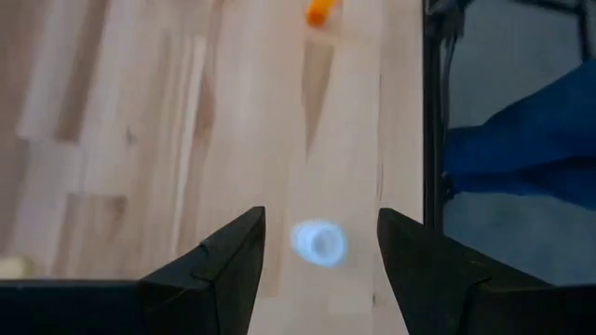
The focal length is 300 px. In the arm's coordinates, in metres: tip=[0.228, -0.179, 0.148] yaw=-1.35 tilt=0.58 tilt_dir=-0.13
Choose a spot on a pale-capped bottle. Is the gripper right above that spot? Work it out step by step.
Pale-capped bottle: pixel (319, 243)
Spot straight below the gripper: (270, 225)
Error right in the image: about 0.046 m
Error up in the image: about -0.017 m
Image right, in the arm's axes = (cos(yaw), sin(yaw)) = (cos(-1.35), sin(-1.35)) = (0.219, -0.976)
Image up, in the arm's axes = (-sin(yaw), cos(yaw)) = (0.976, 0.219)
Move = error right * image right + error up * image up = 0.046 * (0.219, -0.976) + (-0.017) * (0.976, 0.219) = (-0.007, -0.049) m
New position = tip + move = (0.228, -0.179) + (-0.007, -0.049) = (0.221, -0.228) m
Distance to move = sqrt((-0.007)^2 + (-0.049)^2) = 0.049 m
Lined up (within 0.02 m)? 0.049 >= 0.02, so no
